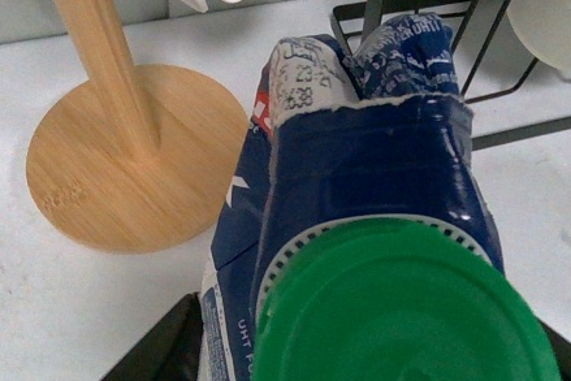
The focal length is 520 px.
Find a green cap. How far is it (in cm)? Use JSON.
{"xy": [407, 371], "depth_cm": 5.5}
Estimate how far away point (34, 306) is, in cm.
25.7
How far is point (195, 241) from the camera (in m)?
0.276
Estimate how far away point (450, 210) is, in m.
0.060
